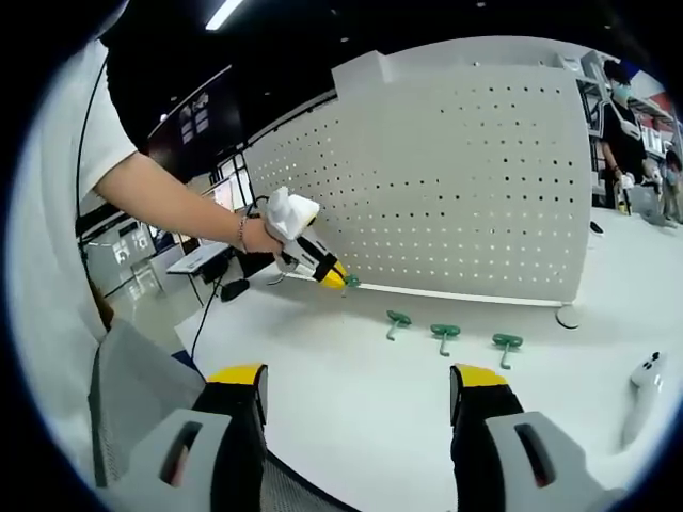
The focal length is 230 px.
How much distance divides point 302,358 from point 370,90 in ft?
1.436

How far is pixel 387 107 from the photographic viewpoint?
28.4 centimetres

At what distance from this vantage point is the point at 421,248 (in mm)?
369

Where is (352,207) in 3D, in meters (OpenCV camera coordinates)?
(-0.002, -0.101, 0.408)

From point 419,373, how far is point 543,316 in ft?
0.741

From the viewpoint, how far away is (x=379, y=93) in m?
0.277

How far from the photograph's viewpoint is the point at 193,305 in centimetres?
231.3

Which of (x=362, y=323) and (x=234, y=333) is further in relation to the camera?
(x=234, y=333)

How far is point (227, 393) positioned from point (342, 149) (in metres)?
0.386

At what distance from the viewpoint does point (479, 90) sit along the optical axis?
0.201 metres

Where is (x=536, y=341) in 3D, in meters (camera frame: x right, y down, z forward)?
(0.255, 0.112, 0.224)

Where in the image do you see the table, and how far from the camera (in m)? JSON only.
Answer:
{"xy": [352, 373], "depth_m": 0.277}

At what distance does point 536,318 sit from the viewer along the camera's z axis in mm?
261

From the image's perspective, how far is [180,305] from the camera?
7.894 feet

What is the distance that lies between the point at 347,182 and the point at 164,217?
12.43 inches

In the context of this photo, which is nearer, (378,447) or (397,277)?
(378,447)

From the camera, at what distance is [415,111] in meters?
0.266

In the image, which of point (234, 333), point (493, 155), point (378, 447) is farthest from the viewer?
point (234, 333)
